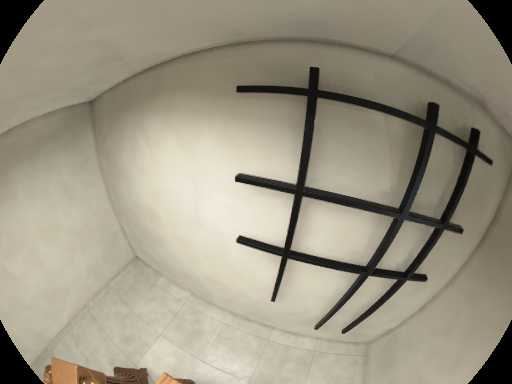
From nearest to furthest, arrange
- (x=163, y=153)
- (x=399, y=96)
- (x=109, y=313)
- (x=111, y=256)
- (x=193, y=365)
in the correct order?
(x=399, y=96)
(x=163, y=153)
(x=193, y=365)
(x=109, y=313)
(x=111, y=256)

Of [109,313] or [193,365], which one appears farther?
[109,313]

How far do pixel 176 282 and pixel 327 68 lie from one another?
9.267ft

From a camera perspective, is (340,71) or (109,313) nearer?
(340,71)

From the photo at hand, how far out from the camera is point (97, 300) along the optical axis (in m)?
1.455

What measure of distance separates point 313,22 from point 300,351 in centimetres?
265.4

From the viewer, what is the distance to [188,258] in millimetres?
1544

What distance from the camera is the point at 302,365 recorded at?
1.196 meters

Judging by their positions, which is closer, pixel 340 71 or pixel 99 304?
pixel 340 71

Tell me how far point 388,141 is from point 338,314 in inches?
57.33

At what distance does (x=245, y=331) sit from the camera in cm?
162.5

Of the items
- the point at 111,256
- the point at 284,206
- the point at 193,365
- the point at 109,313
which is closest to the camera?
the point at 284,206

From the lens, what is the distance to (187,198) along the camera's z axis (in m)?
1.133

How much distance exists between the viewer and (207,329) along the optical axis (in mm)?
1595

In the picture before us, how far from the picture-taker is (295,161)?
29.59 inches

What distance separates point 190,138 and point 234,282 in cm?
125.7

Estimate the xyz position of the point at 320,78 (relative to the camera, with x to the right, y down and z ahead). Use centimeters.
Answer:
(25.7, -45.3, 55.1)

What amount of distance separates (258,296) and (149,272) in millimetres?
1955

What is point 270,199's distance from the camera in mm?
888

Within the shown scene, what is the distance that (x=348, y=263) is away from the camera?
0.814 metres

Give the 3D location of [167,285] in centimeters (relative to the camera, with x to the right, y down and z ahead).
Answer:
(-132.2, 139.6, 207.6)

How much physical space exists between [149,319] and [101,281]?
1.097 meters

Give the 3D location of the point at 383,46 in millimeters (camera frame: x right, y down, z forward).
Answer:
(456, -520, 333)
